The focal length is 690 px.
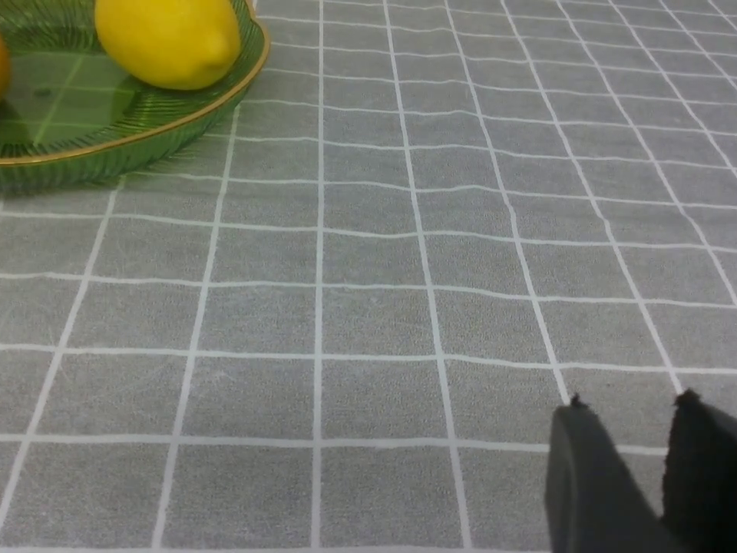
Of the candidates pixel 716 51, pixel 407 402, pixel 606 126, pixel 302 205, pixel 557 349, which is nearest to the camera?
pixel 407 402

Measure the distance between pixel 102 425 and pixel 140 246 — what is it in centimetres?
9.5

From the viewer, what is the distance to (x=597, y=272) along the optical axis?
0.324 meters

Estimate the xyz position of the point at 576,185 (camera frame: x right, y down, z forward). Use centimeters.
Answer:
(11.1, -4.9, 37.5)

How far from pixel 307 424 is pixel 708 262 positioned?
8.41 inches

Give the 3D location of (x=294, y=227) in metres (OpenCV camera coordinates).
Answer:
(-0.035, -0.023, 0.327)

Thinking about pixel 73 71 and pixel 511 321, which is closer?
pixel 511 321

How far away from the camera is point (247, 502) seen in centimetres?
22.1

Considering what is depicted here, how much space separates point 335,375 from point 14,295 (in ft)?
0.435

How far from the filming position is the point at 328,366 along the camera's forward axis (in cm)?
26.6

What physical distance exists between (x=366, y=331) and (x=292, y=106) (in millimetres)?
181

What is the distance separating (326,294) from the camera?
29.6 centimetres

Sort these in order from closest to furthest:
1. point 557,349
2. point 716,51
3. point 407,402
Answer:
1. point 407,402
2. point 557,349
3. point 716,51

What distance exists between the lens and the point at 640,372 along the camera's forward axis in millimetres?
280

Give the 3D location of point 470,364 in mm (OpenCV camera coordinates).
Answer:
(40, 35, 274)

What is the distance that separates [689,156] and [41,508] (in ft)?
1.228

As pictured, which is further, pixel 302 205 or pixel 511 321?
pixel 302 205

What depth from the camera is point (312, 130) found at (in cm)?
39.1

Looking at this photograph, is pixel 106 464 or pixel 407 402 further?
pixel 407 402

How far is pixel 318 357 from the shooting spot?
269 millimetres

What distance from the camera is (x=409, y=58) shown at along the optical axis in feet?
1.535

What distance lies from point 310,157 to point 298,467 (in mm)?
188

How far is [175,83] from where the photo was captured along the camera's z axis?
0.379 meters
